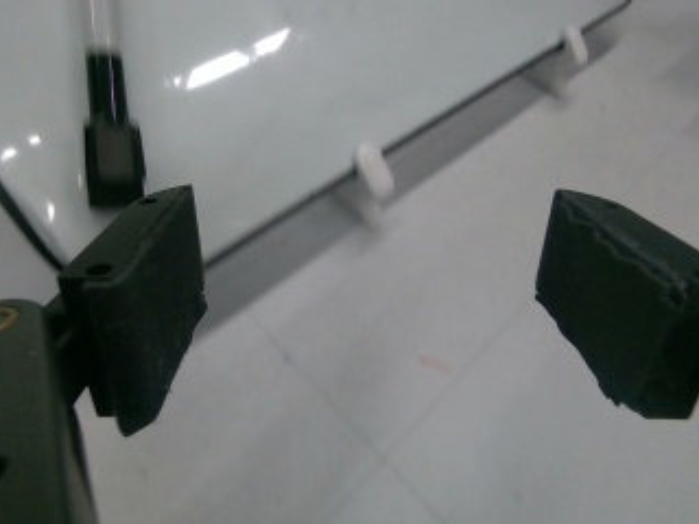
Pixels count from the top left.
Input: Find the depth of the whiteboard at (317, 75). Use cm. Roughly is fine. Spell it out.
Output: eighteen centimetres
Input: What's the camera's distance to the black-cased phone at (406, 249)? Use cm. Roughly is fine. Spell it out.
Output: black-cased phone not found
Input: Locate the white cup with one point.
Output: white cup not found
